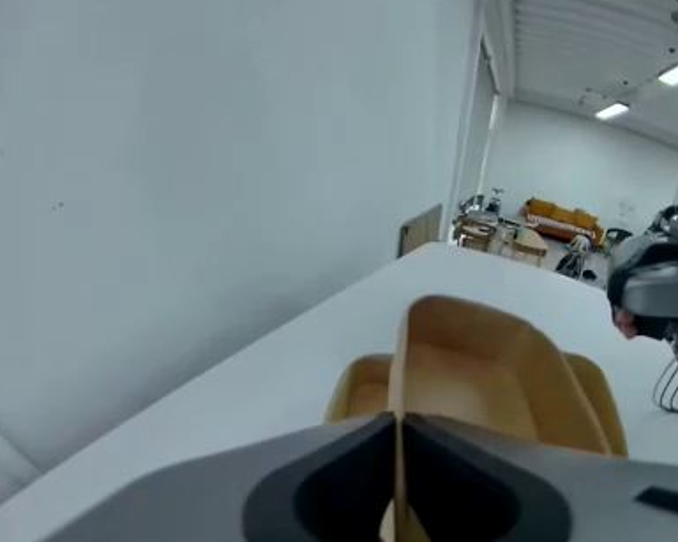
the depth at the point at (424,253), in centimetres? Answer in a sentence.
From the viewpoint of this photo, the point at (424,253) is 63.9 centimetres away.
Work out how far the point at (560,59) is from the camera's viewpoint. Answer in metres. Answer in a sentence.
The camera sees the point at (560,59) at a depth of 2.173 metres.
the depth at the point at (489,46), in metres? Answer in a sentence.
The point at (489,46) lies at roughly 2.150 metres from the camera.
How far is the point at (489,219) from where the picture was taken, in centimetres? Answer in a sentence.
Measured from the camera, the point at (489,219) is 219.7 centimetres away.
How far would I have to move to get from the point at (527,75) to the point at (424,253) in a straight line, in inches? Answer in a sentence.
The point at (424,253) lies at a distance from the point at (527,75) of about 187.5 inches.
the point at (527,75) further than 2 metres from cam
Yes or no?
yes
